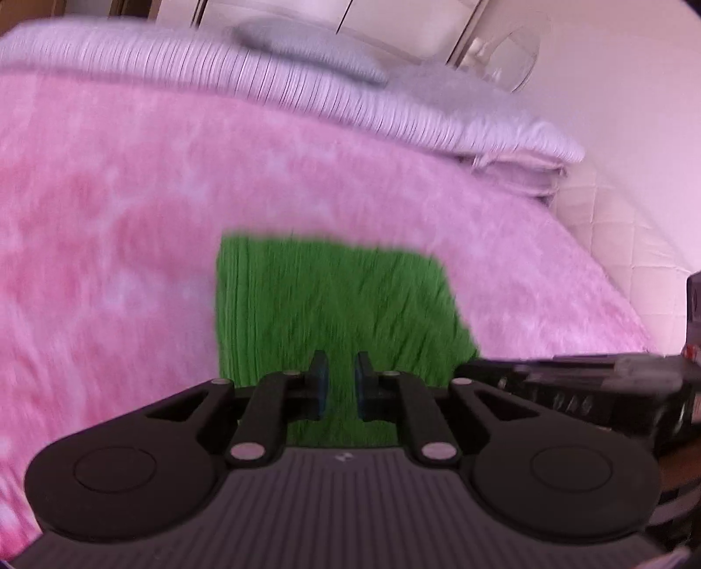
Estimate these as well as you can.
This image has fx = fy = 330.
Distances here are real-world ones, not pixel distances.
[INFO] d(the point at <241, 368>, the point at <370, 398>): 9.7 cm
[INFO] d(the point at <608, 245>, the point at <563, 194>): 27.6 cm
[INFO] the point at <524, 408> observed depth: 7.5 cm
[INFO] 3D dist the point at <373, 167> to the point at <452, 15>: 213.6 cm
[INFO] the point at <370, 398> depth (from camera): 10.0 cm
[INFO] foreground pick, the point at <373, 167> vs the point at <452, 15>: the point at <373, 167>
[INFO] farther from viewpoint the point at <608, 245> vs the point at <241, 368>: the point at <608, 245>
